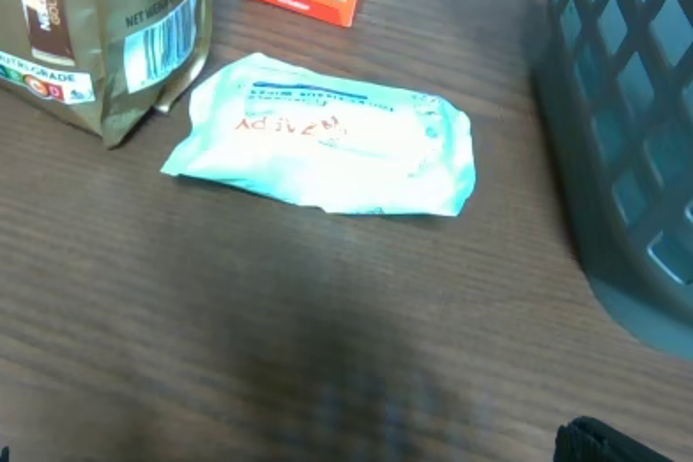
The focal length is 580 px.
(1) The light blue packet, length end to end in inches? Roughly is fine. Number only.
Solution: 5
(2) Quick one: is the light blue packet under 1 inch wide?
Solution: no
